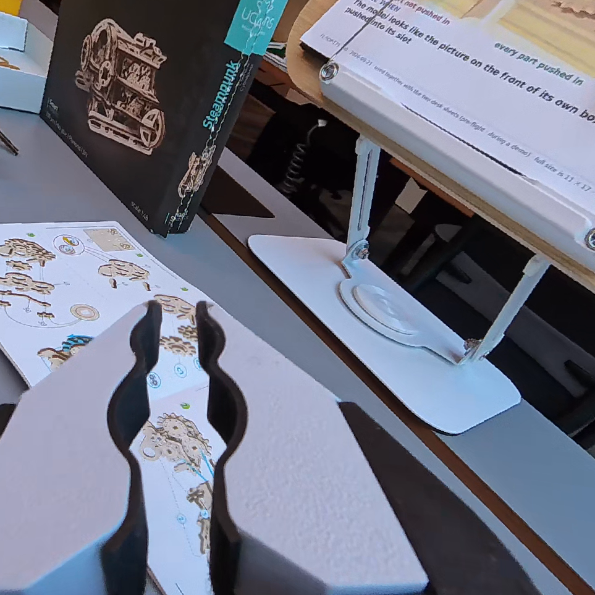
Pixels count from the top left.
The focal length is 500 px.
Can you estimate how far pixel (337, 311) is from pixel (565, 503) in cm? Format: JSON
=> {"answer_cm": 19.3}
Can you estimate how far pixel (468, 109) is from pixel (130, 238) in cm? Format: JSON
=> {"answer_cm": 22.1}
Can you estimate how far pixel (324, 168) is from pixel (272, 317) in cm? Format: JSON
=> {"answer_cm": 179.3}
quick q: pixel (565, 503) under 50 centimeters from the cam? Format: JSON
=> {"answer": true}
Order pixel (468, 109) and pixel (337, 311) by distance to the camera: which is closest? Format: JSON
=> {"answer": "pixel (468, 109)"}
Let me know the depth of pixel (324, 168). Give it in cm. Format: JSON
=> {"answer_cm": 207.7}
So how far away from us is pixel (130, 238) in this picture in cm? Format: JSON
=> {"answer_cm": 34.0}
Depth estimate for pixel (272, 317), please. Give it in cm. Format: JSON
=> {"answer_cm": 35.6}
